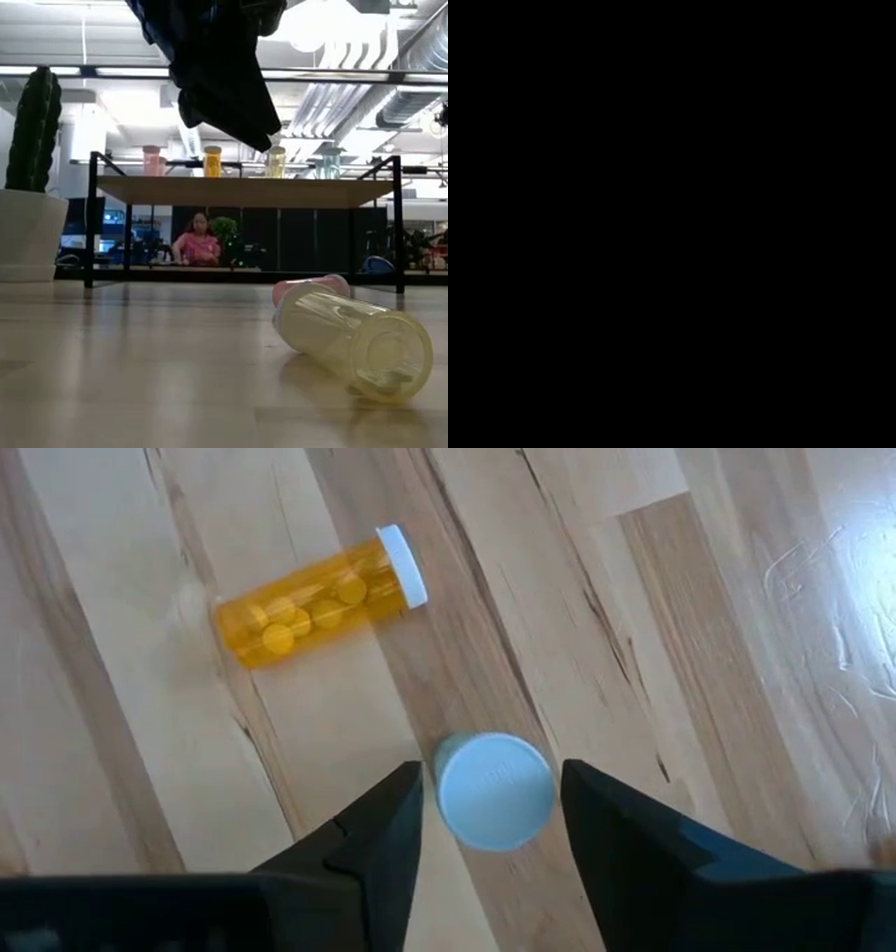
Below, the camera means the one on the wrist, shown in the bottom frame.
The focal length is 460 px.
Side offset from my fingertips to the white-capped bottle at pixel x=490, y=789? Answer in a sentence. It comes to 0.003 m to the left.
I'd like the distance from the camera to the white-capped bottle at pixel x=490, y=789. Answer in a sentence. It's 0.101 m away.
